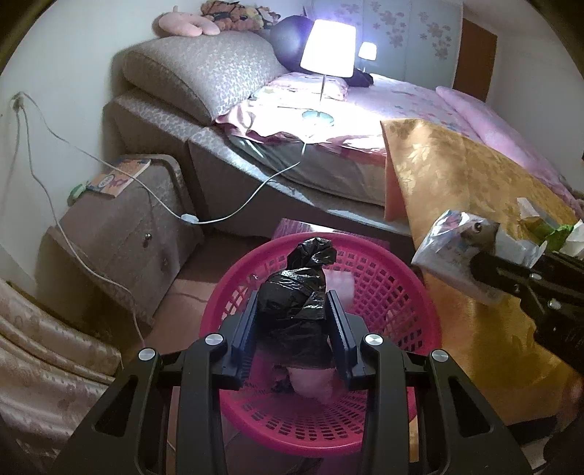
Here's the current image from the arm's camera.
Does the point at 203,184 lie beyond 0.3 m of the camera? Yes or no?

Yes

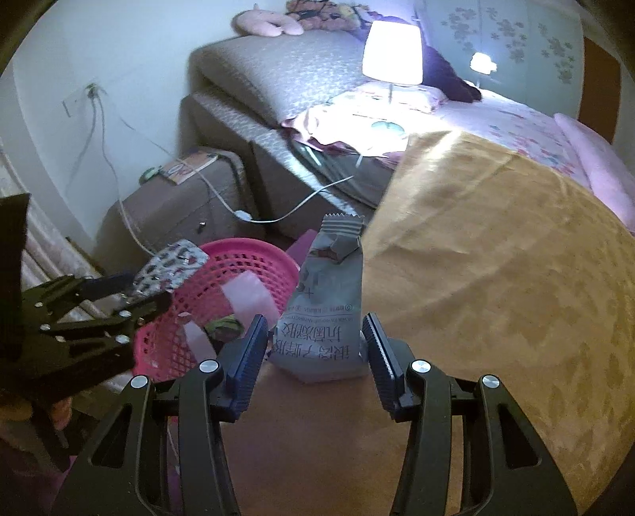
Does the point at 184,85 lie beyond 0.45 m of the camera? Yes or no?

Yes

